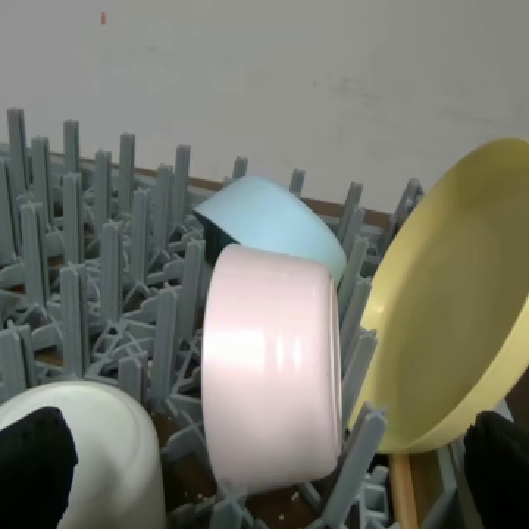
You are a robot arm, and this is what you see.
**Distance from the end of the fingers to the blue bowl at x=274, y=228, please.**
It's 20.3 centimeters.

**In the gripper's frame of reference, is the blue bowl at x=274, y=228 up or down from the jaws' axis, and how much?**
You'd move 3.5 centimeters down.

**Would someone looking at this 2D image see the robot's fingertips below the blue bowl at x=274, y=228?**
Yes.

